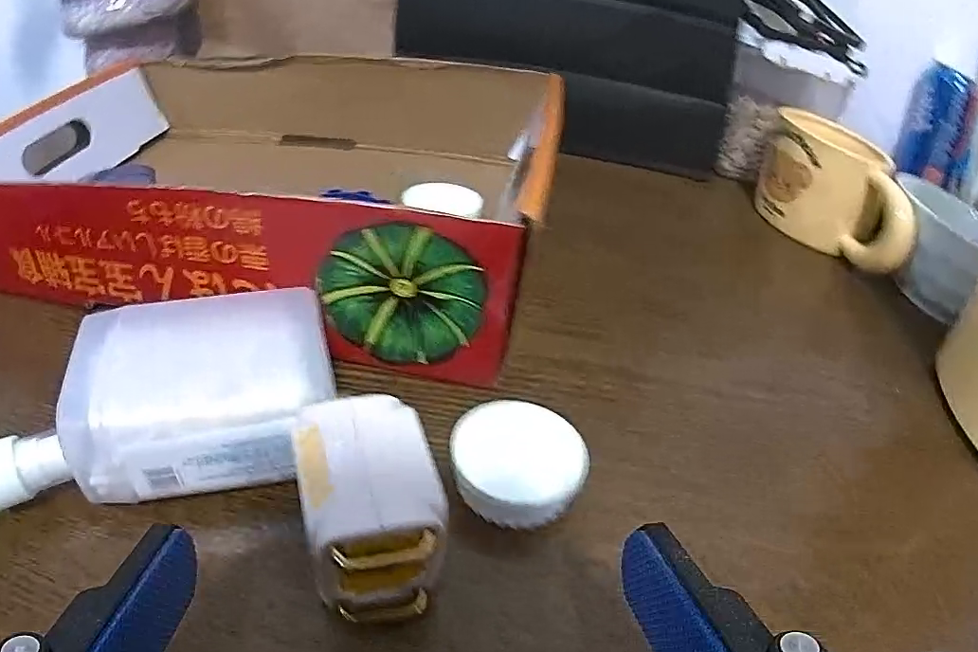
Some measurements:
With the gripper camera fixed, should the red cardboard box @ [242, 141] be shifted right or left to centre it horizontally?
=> right
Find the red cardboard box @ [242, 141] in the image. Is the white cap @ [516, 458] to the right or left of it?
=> right
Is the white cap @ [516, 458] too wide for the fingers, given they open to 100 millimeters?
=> no
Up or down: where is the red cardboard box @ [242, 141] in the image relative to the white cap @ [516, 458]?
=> up
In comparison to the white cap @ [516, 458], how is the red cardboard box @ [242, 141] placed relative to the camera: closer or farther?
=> farther
